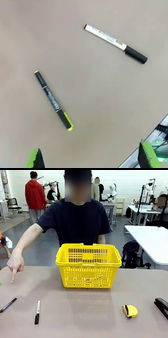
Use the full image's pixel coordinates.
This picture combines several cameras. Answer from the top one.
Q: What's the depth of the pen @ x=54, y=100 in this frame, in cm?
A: Along the camera's viewing axis, the pen @ x=54, y=100 is 32.6cm out.
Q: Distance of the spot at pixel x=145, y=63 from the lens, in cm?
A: In this image, the depth of the spot at pixel x=145, y=63 is roughly 33.7cm.
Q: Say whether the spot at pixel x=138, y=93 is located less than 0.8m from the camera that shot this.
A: Yes
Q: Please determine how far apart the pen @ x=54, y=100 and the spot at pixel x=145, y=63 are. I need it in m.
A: Going straight from the pen @ x=54, y=100 to the spot at pixel x=145, y=63 covers 0.197m.
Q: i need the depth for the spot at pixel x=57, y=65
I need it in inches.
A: Relative to the camera, the spot at pixel x=57, y=65 sits at a depth of 12.9in.
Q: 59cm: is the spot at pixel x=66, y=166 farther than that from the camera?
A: No
